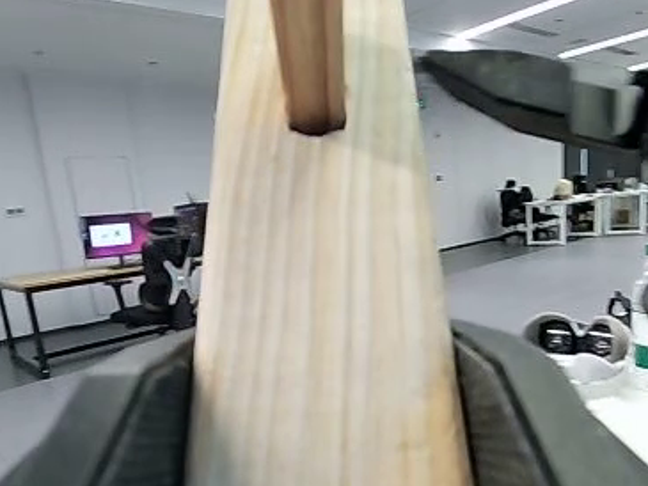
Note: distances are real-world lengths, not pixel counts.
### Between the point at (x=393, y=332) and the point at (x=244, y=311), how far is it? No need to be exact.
1 inch.

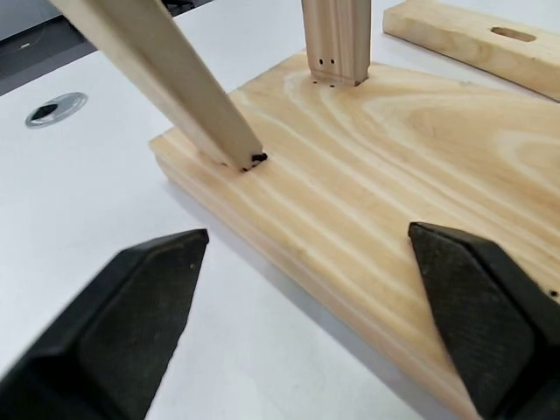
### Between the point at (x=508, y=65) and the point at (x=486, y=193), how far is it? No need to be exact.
6 inches.

